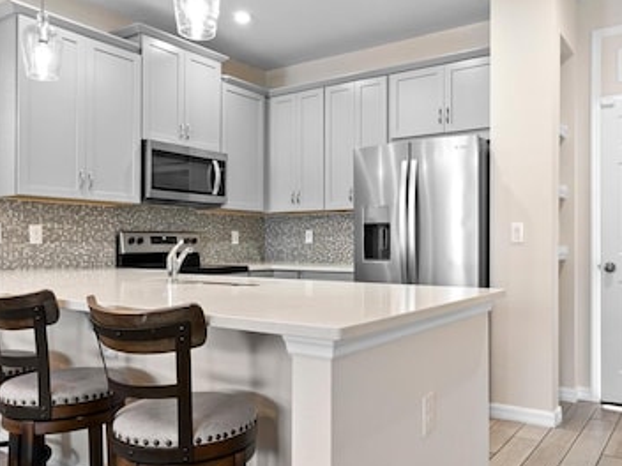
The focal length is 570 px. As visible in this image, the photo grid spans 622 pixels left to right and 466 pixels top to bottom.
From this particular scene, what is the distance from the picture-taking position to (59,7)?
12.9 ft

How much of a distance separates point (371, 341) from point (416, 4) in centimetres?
332

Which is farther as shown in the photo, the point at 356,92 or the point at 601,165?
the point at 356,92

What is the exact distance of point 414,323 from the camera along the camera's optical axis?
1612 mm

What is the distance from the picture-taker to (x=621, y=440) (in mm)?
2994

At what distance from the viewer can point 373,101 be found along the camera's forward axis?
183 inches

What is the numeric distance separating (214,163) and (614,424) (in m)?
3.36

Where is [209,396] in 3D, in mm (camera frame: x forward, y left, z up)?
(1657, 297, -483)

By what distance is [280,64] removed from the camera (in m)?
5.52

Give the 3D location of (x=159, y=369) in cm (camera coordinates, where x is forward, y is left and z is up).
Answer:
(215, 57, -52)

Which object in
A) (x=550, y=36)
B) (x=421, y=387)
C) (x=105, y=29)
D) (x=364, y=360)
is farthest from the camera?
(x=105, y=29)

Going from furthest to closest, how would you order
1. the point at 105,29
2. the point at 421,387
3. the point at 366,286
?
1. the point at 105,29
2. the point at 366,286
3. the point at 421,387

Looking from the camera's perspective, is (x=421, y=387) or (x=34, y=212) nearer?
(x=421, y=387)

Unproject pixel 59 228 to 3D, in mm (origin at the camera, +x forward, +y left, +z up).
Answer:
(3879, 1687, 23)

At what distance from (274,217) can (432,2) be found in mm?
2499

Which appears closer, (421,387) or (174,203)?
(421,387)

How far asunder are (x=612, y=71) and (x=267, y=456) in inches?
136

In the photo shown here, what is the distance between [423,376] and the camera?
5.62ft

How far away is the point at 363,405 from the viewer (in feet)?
4.68

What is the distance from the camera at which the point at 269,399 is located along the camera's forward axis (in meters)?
1.80

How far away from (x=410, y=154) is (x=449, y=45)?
1.34 metres

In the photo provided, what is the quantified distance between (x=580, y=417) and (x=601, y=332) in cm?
65

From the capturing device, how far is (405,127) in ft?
14.6
